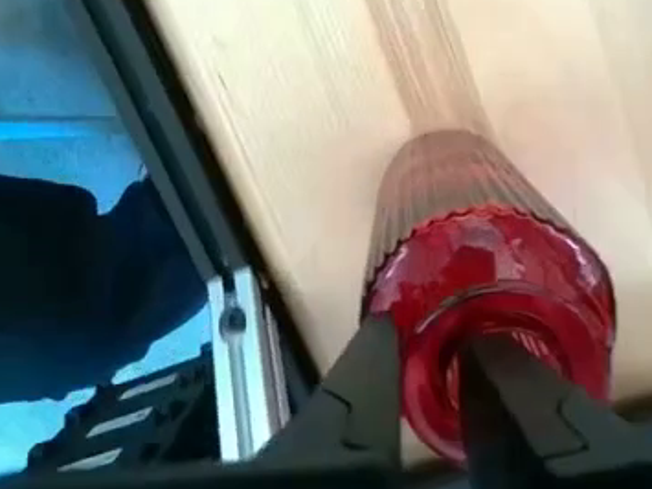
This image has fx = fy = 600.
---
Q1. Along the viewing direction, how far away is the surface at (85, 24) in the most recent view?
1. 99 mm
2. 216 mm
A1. 2

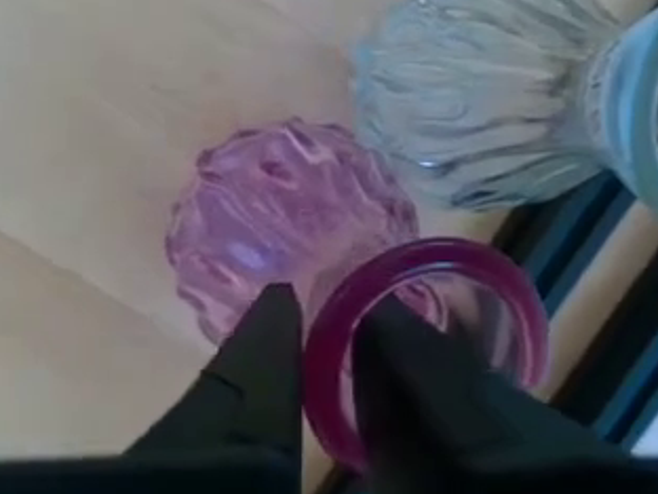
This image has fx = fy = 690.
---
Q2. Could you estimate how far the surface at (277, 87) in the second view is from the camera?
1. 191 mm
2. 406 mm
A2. 1

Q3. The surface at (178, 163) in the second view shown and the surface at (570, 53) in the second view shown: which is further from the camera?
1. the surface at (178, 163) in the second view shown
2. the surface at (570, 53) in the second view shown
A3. 1

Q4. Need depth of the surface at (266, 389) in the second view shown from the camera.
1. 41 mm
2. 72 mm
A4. 2

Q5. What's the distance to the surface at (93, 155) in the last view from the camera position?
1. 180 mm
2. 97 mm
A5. 1

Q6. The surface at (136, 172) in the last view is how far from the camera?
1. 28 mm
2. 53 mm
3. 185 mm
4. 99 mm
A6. 3

